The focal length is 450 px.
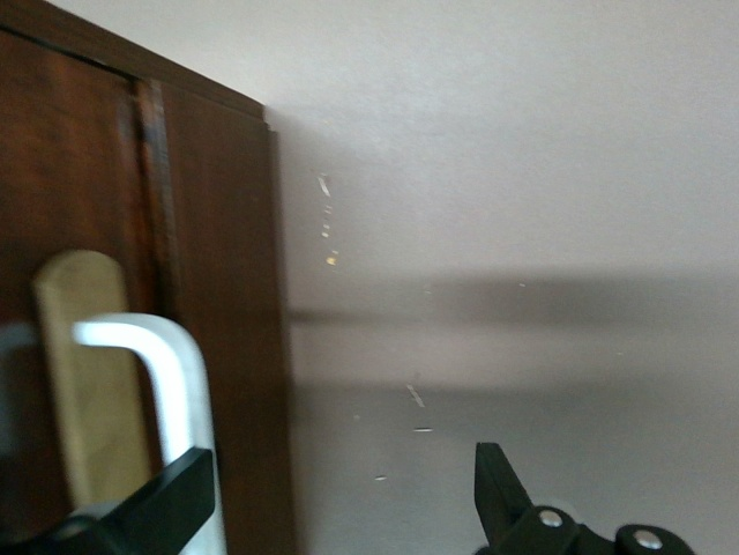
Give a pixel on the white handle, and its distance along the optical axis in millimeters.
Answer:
[172, 382], 133 millimeters

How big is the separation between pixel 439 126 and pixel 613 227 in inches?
4.37

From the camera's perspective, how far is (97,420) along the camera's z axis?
142mm

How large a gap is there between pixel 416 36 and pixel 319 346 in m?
0.191

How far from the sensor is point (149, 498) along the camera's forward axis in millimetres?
115

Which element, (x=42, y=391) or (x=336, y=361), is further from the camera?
(x=336, y=361)

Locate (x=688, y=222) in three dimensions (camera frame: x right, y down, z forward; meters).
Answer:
(0.169, -0.032, 0.237)

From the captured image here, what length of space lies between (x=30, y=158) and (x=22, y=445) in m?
0.078

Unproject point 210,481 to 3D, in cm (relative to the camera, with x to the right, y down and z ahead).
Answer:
(-5.5, 6.7, 15.0)

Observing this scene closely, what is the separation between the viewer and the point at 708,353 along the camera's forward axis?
247mm

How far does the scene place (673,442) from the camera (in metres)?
0.260

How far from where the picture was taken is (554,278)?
0.836 feet

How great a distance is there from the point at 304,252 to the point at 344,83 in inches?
4.00

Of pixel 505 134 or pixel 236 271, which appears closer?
pixel 236 271

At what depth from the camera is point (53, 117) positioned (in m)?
0.129

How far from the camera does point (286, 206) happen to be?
0.906 ft

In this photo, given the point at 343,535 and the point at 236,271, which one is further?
the point at 343,535

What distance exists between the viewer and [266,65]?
0.858 ft
